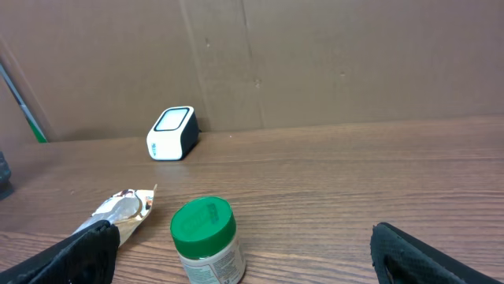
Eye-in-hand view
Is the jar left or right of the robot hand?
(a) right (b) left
b
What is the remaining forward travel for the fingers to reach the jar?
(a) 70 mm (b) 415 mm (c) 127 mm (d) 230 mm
c
